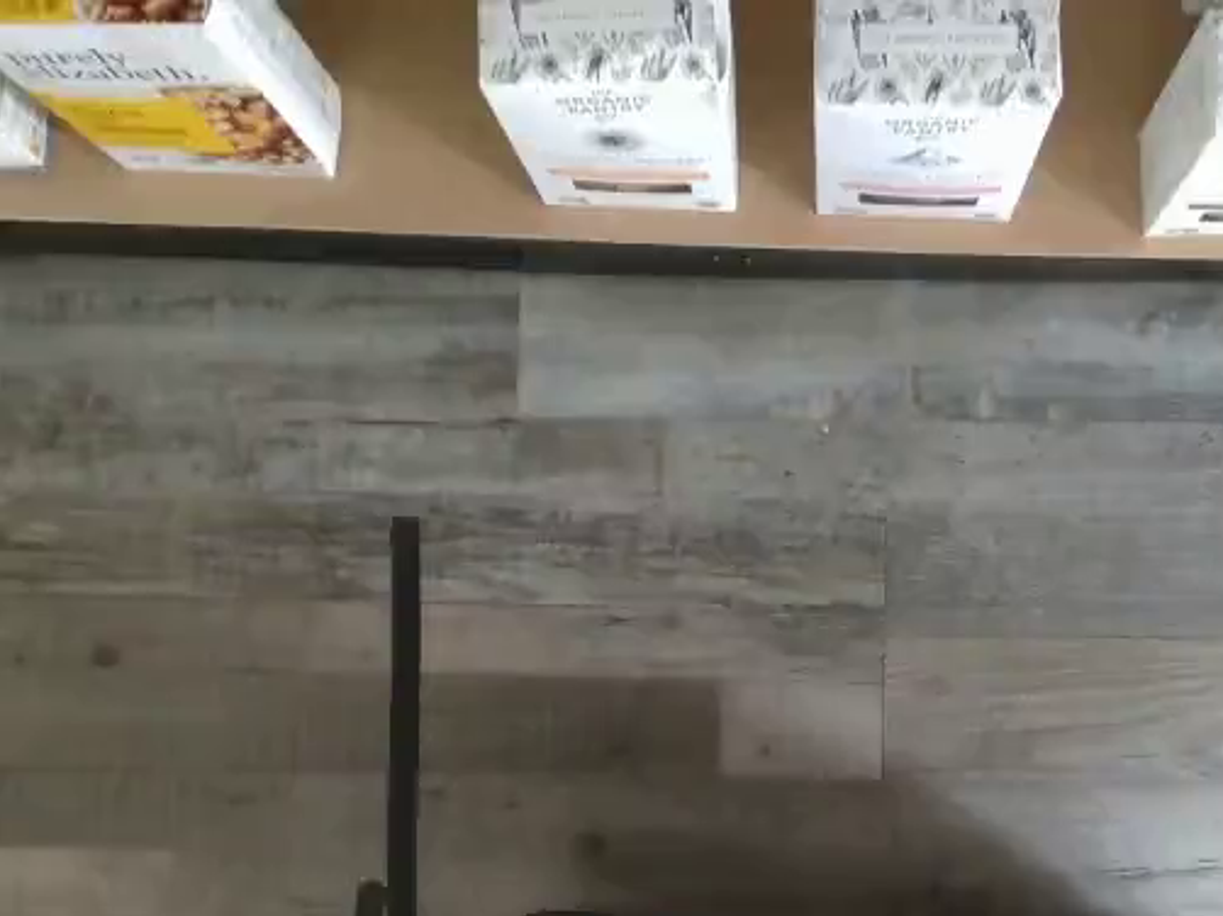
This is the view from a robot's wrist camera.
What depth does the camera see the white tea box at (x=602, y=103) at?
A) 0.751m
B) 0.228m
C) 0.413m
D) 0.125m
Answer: A
